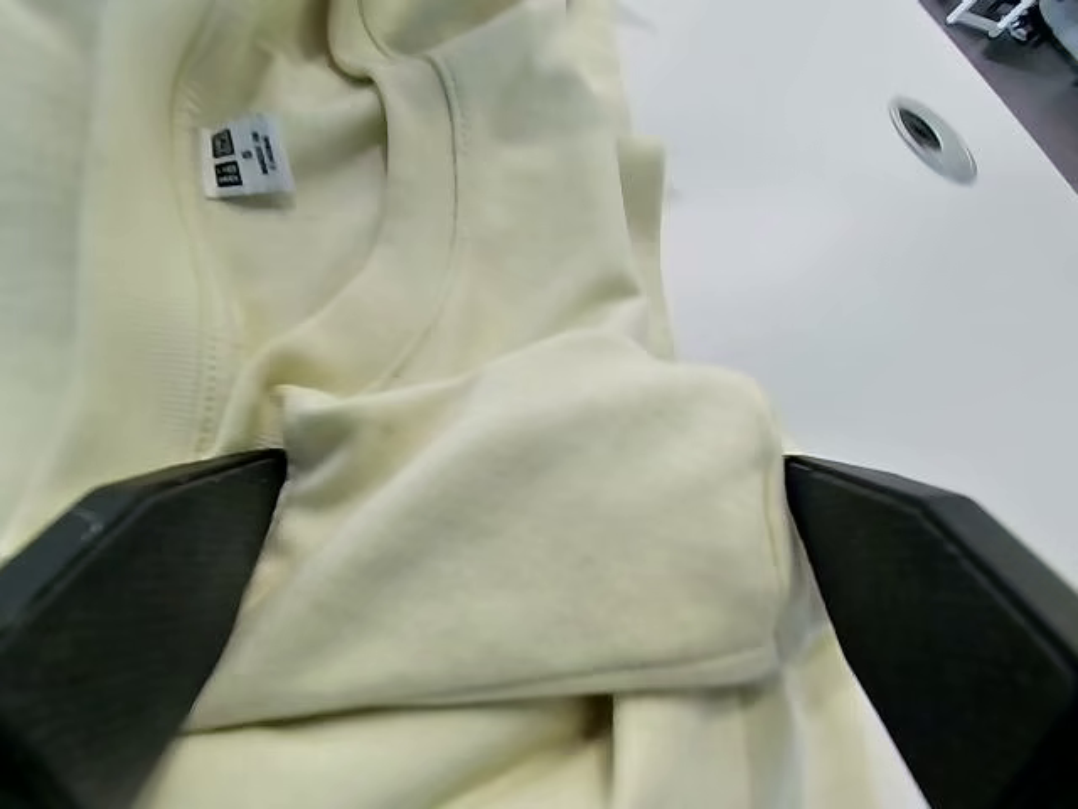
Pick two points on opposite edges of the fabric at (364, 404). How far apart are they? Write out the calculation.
True size ≈ 12.2 cm
Opposite edges: (66, 404), (767, 404)
Size in pixels = 767 - 66 = 701 px
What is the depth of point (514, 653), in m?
0.076
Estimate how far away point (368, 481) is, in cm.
8.9
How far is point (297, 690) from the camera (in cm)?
7.5
